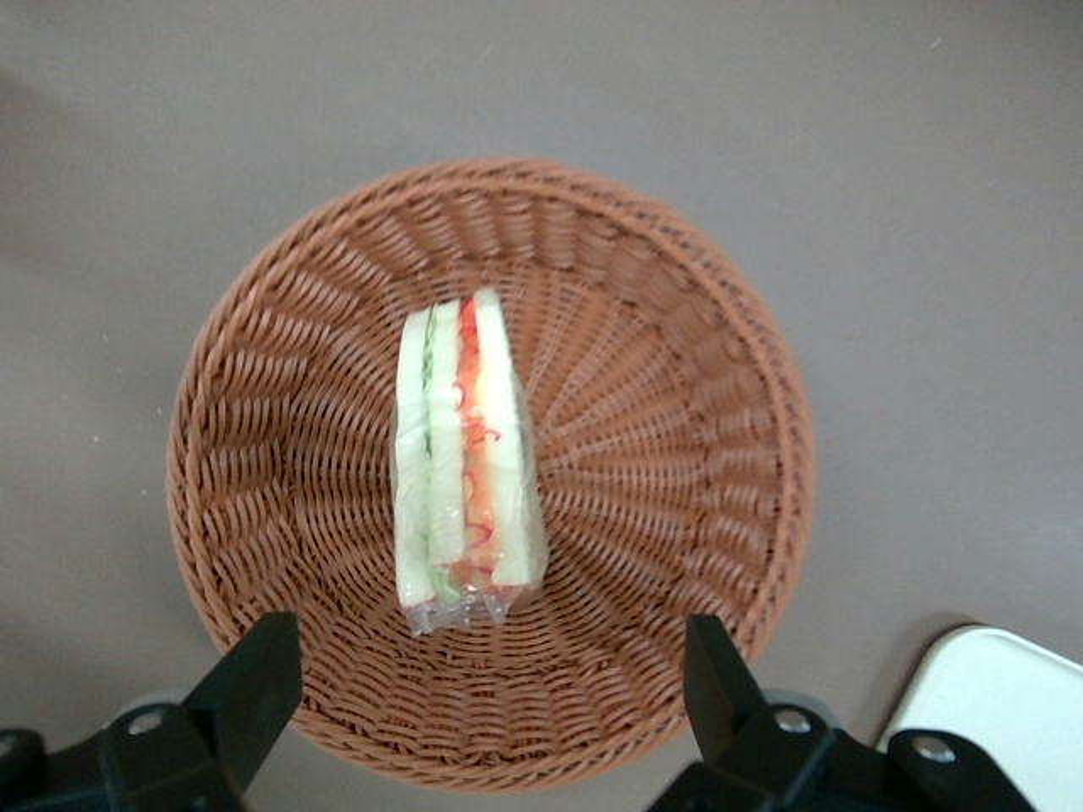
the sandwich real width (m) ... 0.054
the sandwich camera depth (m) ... 0.249
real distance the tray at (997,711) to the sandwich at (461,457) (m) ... 0.353
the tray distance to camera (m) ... 0.375
